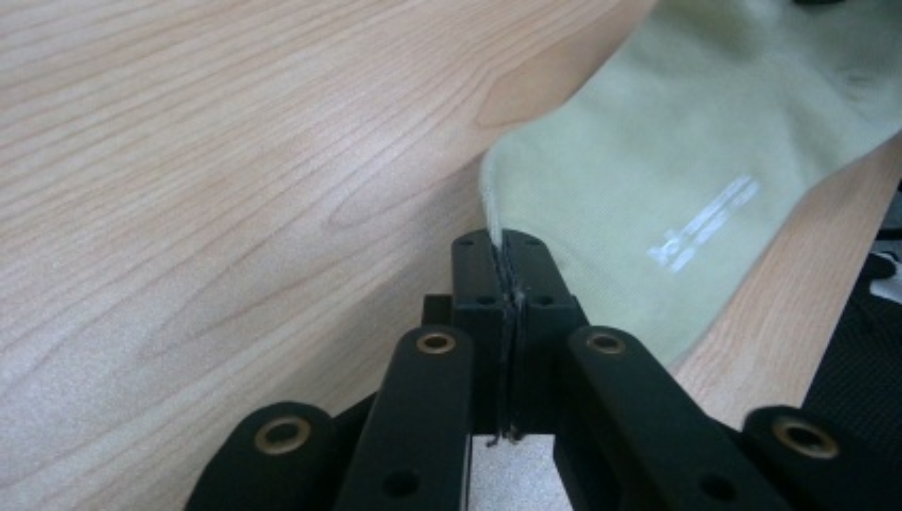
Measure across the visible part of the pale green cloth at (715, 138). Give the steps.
Physical size ≈ 8.2 cm
Opposite edges: (622, 48), (791, 210)
Size in the image = √((791 - 622)² + (210 - 48)²) = 234 px
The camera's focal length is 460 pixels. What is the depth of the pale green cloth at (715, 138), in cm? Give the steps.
Distance from the camera = focal length · physical size / size in the image = 460 · 8.2 / 234 = 16.1 cm
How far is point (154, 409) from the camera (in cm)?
9.3
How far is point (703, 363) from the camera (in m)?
0.130
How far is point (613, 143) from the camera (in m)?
0.149
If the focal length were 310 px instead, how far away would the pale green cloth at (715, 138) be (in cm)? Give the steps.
Distance from the camera = focal length · physical size / size in the image = 310 · 8.2 / 234 = 10.9 cm
